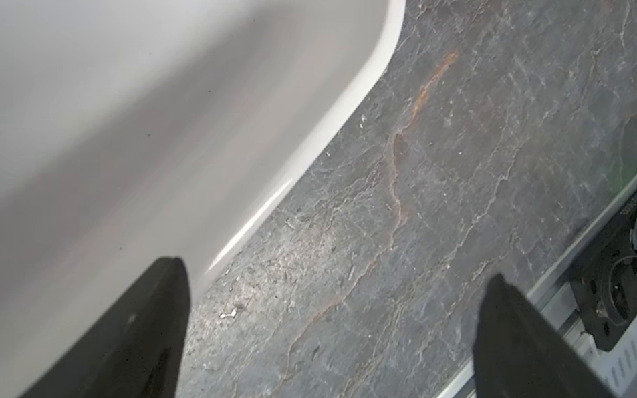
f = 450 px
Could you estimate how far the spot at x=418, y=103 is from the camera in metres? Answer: About 0.278m
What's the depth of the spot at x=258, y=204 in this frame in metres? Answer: About 0.135m
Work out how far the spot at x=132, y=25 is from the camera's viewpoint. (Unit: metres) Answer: About 0.179m
